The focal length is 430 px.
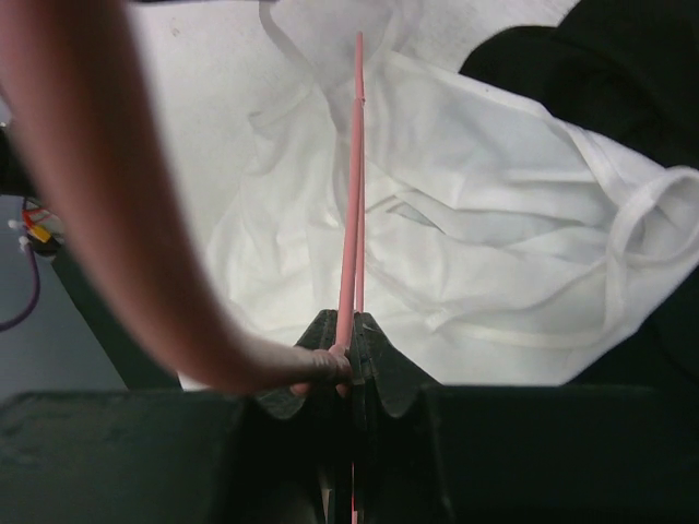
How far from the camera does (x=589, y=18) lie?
21.1 centimetres

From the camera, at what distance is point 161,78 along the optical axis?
0.376 meters

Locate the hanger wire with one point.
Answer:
(355, 186)

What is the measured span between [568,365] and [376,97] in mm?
201

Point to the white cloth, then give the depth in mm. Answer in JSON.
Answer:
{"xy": [502, 251], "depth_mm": 231}

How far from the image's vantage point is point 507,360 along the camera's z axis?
0.782 feet

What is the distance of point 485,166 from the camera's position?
248mm

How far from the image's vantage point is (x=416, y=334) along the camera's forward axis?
10.27 inches

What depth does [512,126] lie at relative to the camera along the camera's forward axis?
24.2 centimetres

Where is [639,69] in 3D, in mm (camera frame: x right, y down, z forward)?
(131, -86, 191)

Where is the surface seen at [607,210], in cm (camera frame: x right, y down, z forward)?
(12.6, -2.4, 20.6)

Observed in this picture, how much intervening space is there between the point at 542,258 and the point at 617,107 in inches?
3.18

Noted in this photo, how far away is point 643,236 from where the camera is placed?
0.174m

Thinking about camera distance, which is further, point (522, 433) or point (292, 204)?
point (292, 204)

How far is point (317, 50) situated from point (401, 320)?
20.0 centimetres

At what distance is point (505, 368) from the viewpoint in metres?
0.239

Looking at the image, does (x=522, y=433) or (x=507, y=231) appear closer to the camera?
(x=522, y=433)

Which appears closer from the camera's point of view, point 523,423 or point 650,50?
point 523,423

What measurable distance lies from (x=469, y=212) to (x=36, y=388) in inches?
19.75
